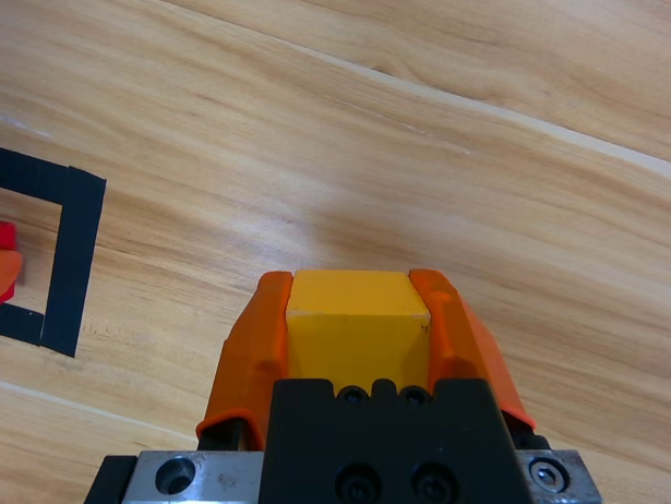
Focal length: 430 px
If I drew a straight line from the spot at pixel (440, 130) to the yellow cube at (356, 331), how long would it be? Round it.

About 13cm

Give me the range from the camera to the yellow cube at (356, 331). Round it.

About 12cm

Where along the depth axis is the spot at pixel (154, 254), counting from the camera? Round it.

About 22cm

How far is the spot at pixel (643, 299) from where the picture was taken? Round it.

About 22cm

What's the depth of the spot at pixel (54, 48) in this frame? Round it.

About 20cm

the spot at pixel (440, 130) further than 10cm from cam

Yes

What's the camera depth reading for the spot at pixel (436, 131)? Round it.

About 20cm

